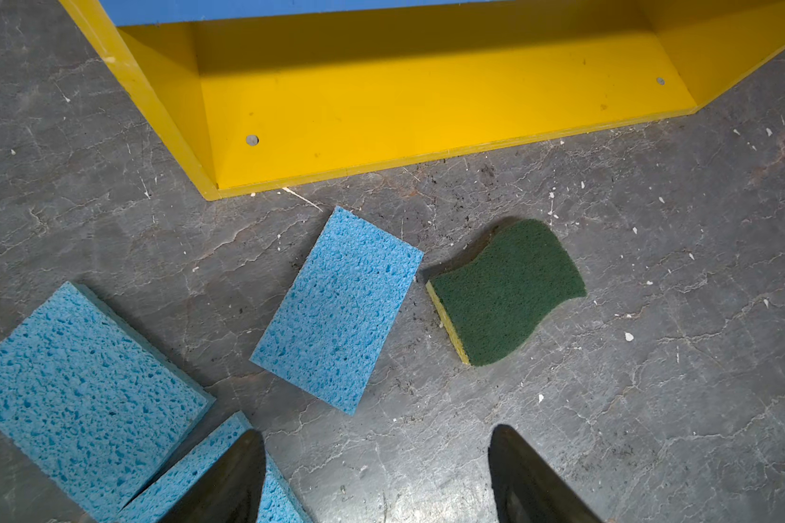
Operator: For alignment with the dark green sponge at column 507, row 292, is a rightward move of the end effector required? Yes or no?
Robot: Yes.
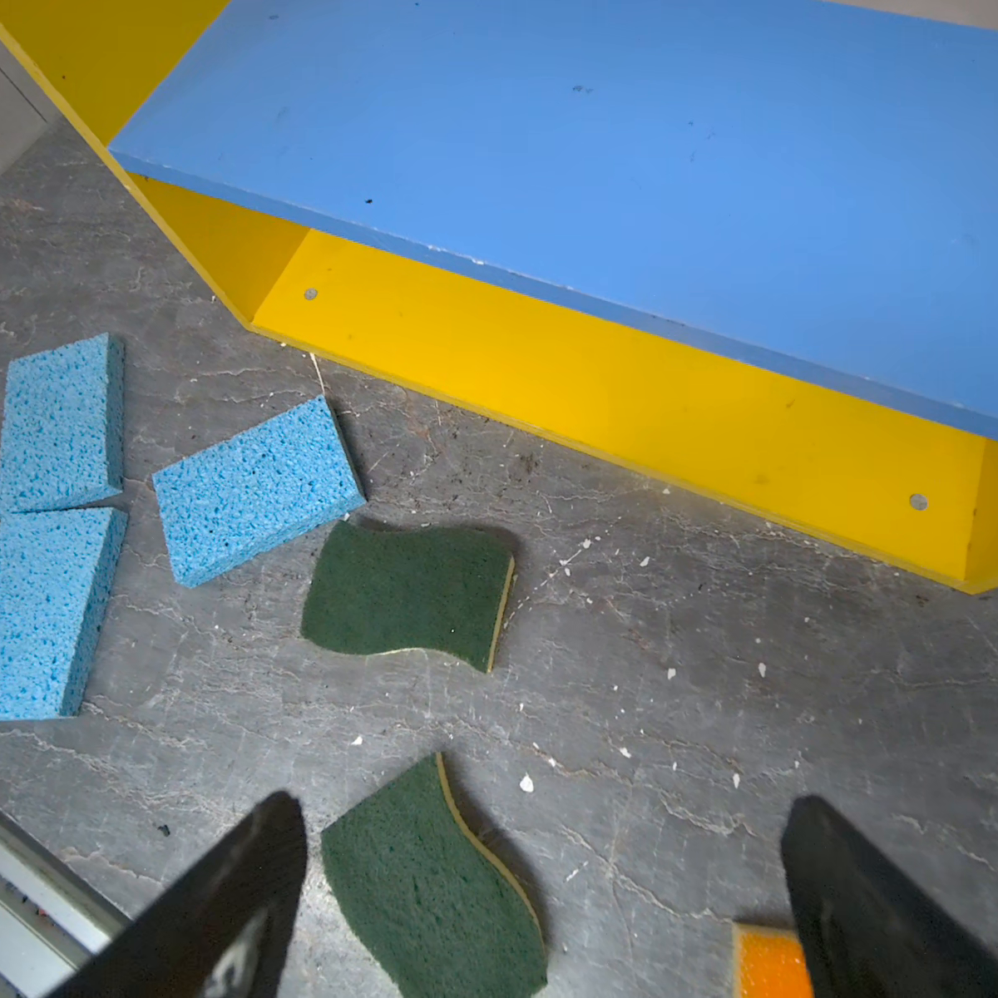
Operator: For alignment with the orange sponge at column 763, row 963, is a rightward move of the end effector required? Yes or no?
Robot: Yes.
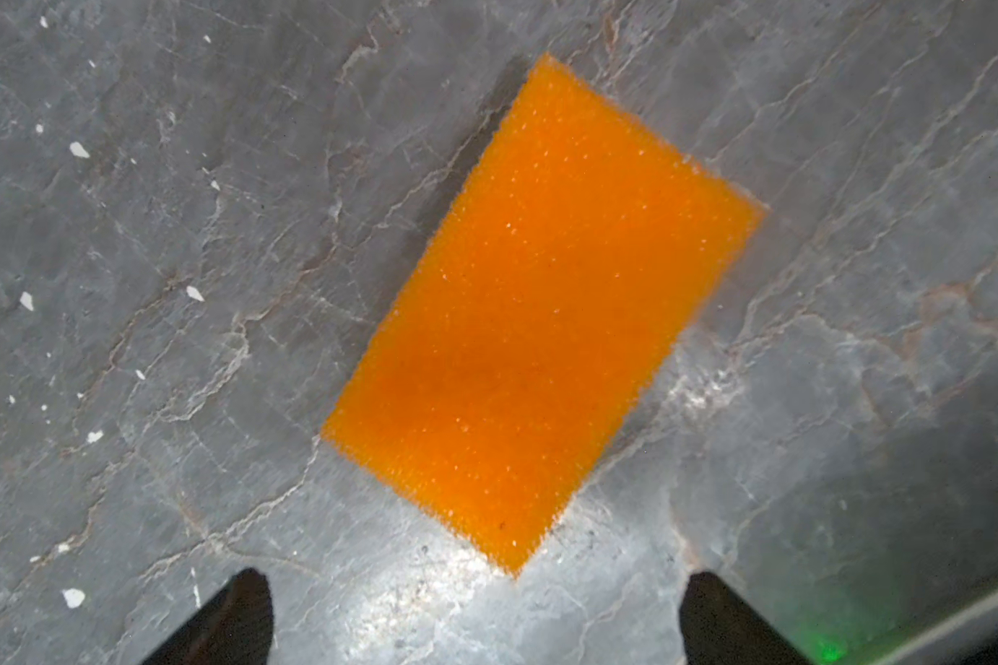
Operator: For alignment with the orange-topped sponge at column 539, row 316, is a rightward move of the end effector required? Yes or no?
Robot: Yes.
